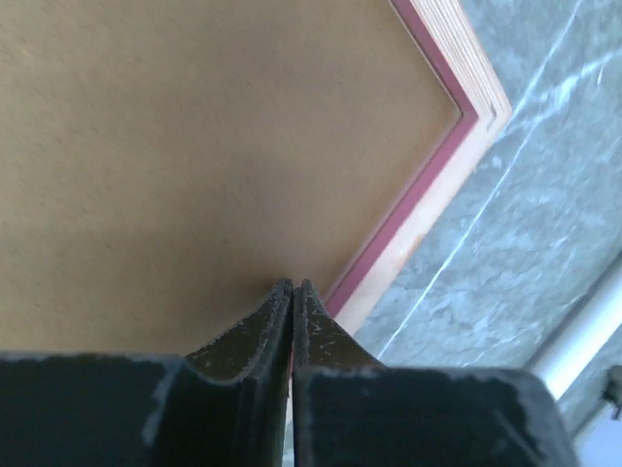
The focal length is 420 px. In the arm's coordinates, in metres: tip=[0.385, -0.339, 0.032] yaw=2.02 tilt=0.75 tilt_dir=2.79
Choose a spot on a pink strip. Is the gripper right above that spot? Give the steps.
Pink strip: pixel (350, 281)
Going straight down, the gripper lands at: (291, 283)
Gap right in the picture ≈ 0.025 m
Gap up in the picture ≈ -0.005 m
Picture right, in the arm's axes = (cos(yaw), sin(yaw)) = (cos(2.02), sin(2.02)) = (-0.434, 0.901)
Picture up, in the arm's axes = (-sin(yaw), cos(yaw)) = (-0.901, -0.434)
Move = gap right × picture right + gap up × picture up = 0.025 × (-0.434, 0.901) + (-0.005) × (-0.901, -0.434) = (-0.006, 0.025) m
Target = tip + move = (0.385, -0.339) + (-0.006, 0.025) = (0.379, -0.314) m
Distance to move = √((-0.006)² + 0.025²) = 0.026 m
Lined up (within 0.02 m)? 0.026 ≥ 0.02, so no
